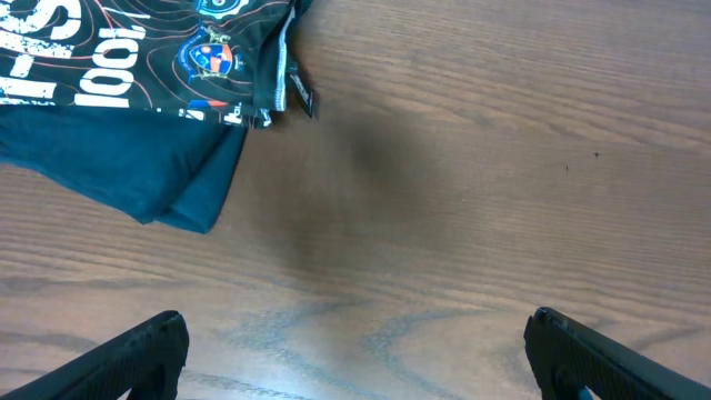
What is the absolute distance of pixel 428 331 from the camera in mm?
300

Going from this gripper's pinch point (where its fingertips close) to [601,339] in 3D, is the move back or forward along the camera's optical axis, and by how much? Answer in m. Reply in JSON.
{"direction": "back", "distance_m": 0.019}

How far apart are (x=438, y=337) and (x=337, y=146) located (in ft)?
0.631

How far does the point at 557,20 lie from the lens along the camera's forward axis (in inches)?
16.39

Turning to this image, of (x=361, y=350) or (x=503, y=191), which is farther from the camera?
(x=503, y=191)

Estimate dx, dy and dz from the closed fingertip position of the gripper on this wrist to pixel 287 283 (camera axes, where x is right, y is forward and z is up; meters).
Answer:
(-0.059, 0.207, -0.036)

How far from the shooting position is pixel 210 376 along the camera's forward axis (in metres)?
0.277

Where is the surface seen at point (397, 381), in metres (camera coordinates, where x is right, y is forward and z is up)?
(0.031, 0.287, -0.144)

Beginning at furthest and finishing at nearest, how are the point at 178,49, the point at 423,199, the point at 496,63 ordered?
the point at 496,63, the point at 423,199, the point at 178,49

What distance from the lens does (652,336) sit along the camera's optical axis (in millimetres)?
314

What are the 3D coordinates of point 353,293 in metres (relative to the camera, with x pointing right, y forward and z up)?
(-0.004, 0.304, -0.078)

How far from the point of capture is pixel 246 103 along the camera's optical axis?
265mm

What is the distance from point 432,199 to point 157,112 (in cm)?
23.8

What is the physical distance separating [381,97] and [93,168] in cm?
25.3

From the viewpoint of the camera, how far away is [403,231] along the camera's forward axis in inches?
12.79

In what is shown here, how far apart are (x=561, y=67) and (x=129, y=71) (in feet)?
1.364

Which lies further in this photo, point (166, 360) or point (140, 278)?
point (140, 278)

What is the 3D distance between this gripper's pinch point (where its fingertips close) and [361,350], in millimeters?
215

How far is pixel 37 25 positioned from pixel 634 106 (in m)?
0.544

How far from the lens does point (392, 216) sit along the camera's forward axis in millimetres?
328

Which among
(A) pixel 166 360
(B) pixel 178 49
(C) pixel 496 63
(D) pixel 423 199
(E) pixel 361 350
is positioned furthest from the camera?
(C) pixel 496 63

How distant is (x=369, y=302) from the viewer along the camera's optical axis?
303 mm

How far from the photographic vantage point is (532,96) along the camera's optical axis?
38.1 centimetres

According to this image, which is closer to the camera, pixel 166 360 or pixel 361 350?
pixel 166 360

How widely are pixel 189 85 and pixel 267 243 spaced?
0.138 meters

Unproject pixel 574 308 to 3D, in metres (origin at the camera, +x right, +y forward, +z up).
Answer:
(0.191, 0.316, -0.095)

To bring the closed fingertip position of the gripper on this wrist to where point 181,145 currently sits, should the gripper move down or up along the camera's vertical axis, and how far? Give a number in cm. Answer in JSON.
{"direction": "up", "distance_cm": 7.6}
